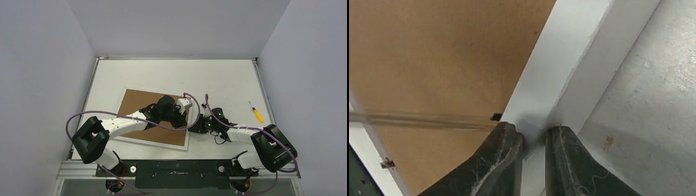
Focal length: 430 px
**What depth would a depth sensor at the camera report for point x=494, y=192?**
0.086 m

**What depth would a depth sensor at the camera report for point x=454, y=74?**
0.192 m

**What depth would a depth sensor at the camera report for point x=663, y=114?**
0.135 m

**What depth would a depth sensor at the camera report for point x=604, y=175?**
0.095 m

**What depth would a depth sensor at the camera report for point x=402, y=75?**
0.226 m

**What depth would a depth sensor at the camera report for point x=393, y=73?**
0.233 m

**Please determine how far apart point x=452, y=38 and point x=604, y=175 are.**
0.113 m

**How far does the camera sit from point x=452, y=38?**
0.187 m

